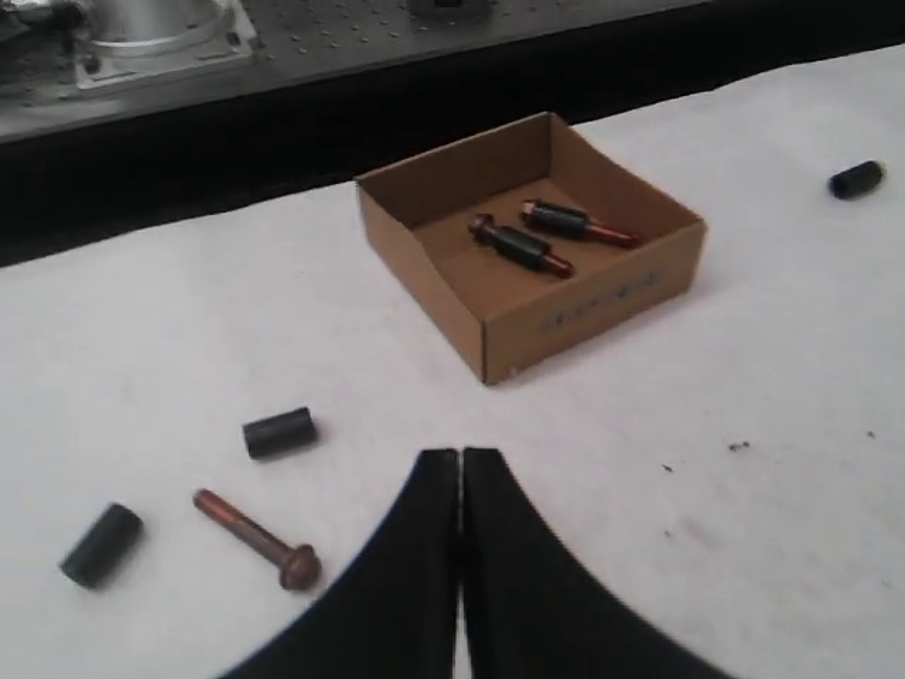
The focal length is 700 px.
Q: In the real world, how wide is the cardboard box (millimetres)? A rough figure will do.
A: 157
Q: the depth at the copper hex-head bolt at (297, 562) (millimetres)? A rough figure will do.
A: 293
